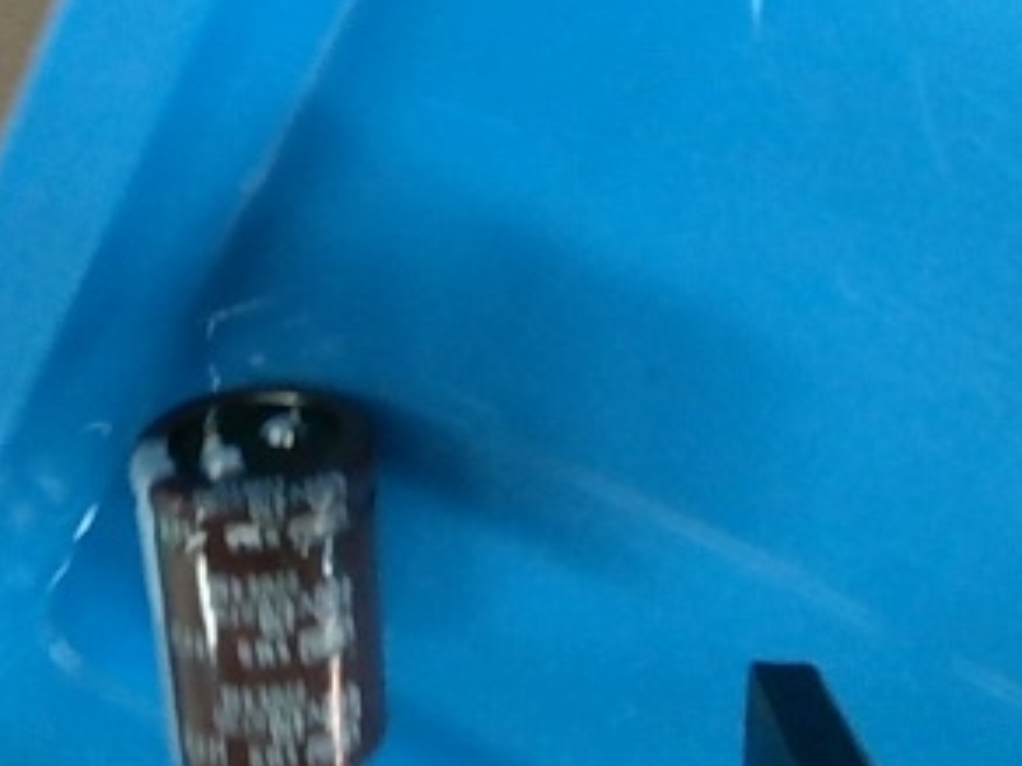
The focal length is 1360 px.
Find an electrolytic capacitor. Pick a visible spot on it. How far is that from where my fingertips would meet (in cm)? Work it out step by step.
Where the fingertips would meet: at (346, 737), depth: about 16.4 cm
Electrolytic capacitor: at (253, 480), depth: about 15.7 cm
Forward = object depth - fingertip depth = 15.7 - 16.4 = -0.7 cm
Right of the fingertips: about -1.0 cm
Down from the fingertips: about -3.3 cm
Total distance = sqrt(forward^2 + right^2 + down^2) = sqrt((-0.7)^2 + (-1.0)^2 + (-3.3)^2) = 3.5 cm
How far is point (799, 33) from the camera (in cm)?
15.1
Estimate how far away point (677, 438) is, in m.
0.172
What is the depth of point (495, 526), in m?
0.182
